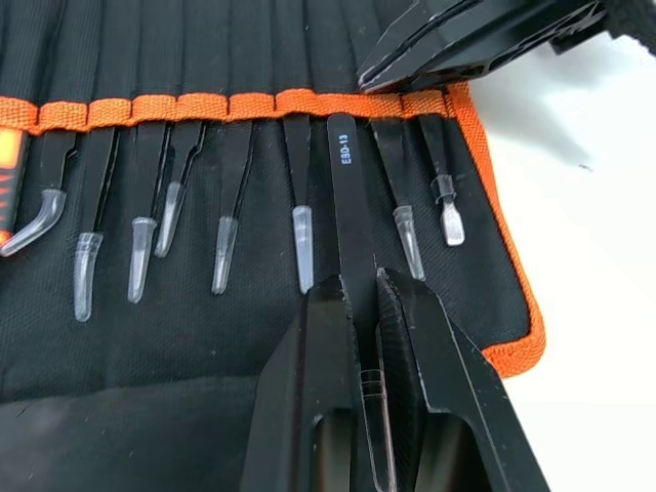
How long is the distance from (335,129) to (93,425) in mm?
113

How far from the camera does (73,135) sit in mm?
129

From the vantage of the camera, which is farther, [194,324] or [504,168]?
[504,168]

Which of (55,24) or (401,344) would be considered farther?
(55,24)

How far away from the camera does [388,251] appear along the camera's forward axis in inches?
5.17

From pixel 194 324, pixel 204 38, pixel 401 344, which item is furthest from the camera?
pixel 204 38

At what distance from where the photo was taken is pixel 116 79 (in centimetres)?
13.8

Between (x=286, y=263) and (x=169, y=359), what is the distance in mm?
42

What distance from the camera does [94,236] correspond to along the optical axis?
0.119 meters

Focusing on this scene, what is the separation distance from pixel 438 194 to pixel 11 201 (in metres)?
0.134

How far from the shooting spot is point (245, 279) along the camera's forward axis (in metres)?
0.121

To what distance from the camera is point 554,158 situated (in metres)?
0.166

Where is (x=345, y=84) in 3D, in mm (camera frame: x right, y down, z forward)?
(6, -59, 148)

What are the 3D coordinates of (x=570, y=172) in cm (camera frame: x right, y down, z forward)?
(9.9, -3.0, 16.3)

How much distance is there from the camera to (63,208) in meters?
0.122

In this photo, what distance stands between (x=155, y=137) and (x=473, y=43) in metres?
0.107

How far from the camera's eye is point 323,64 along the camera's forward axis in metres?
0.151

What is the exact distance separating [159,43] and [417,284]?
0.130 m

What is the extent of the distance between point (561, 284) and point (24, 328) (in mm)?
172

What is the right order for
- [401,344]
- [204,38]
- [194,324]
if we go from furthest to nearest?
1. [204,38]
2. [194,324]
3. [401,344]

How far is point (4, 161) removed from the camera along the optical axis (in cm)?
12.2

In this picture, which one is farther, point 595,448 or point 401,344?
point 595,448

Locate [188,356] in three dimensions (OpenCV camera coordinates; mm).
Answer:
(-39, 31, 112)
